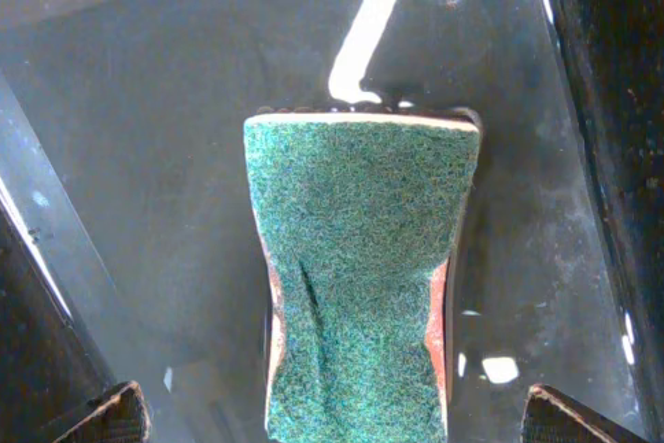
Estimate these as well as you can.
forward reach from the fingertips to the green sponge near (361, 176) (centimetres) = 3
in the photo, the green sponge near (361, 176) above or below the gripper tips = above
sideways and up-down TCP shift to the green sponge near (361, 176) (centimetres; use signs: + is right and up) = +1, +4
